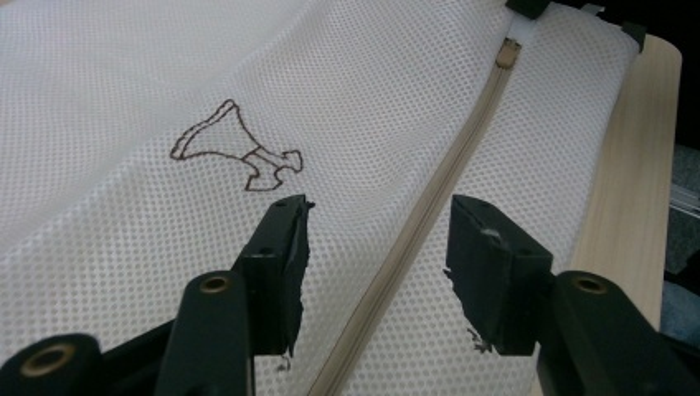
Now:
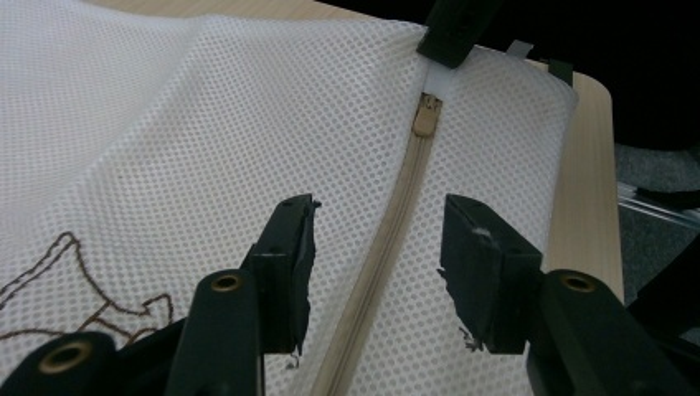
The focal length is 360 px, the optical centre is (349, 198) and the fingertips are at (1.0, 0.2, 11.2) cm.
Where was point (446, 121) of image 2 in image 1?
[523, 59]
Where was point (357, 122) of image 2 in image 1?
[448, 52]
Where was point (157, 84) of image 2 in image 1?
[288, 13]
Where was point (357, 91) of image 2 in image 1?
[451, 29]
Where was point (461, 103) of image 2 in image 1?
[537, 46]
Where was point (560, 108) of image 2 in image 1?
[622, 54]
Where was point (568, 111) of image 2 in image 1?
[629, 58]
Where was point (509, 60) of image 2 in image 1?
[582, 14]
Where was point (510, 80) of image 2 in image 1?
[581, 30]
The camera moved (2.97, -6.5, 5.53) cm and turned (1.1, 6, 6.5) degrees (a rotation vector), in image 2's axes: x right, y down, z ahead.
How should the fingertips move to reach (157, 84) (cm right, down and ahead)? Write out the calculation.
In image 1: (288, 13)
Lens distortion: small
Corrected for the turn = (288, 13) rotated by (-1.1, -6, -6.5) degrees = (228, 27)
Shift in x = 228 - 157 = 71 px
Pixels from centre = 228 - 349 = -121 px
Depth = (focal length * move right - pixels from centre * move ahead) / shift = (360 * 2.97 - (-121) * 5.53) / 71 = (1069.2 - (-669.13)) / 71 = 1738.33 / 71 = 24.5 cm
Right of the camera = (x - centre x) * depth / focal length = (157 - 349) * 24.5 / 360 = -13.1 cm
Down from the camera = (y - centre y) * depth / focal length = (84 - 198) * 24.5 / 360 = -7.8 cm
Offset = (right, down, depth) - fingertips = (-13.1, -7.8, 24.5) - (1.0, 0.2, 11.2) = (-14.1, -8.0, 13.3) cm
Would closing now pinch that exact spot? no
